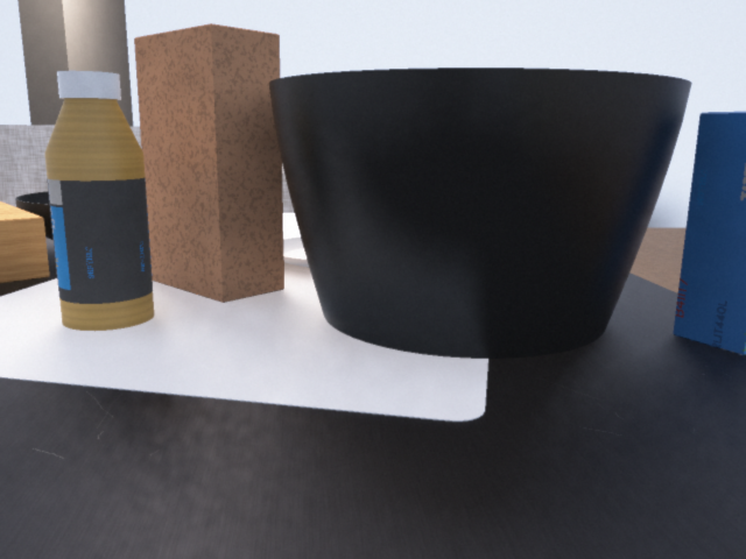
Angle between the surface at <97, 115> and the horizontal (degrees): 66
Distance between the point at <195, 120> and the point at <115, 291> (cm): 11.8
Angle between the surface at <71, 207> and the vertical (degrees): 0
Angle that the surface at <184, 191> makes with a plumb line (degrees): 0
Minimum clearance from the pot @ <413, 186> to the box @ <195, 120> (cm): 1.2
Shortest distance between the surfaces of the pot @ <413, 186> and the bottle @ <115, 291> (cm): 7.3
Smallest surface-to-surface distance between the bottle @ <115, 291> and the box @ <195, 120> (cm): 4.0
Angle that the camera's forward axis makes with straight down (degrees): 77
